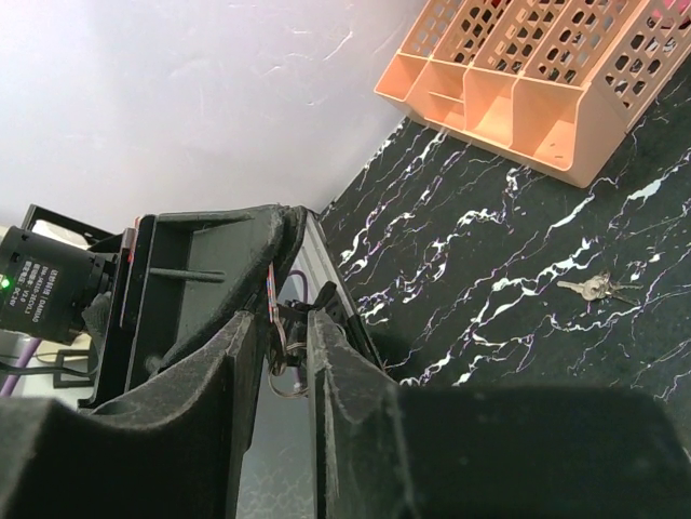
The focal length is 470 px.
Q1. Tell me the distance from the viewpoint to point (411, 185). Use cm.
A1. About 70.7 cm.

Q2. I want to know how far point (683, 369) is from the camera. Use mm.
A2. Looks like 394 mm.

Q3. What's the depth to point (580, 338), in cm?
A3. Somewhere near 46.0 cm.

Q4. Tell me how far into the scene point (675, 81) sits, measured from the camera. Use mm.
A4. Point (675, 81) sits about 481 mm away.

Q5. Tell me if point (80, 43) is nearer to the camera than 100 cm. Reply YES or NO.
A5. YES

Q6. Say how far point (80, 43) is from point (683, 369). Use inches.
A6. Around 30.1 in.

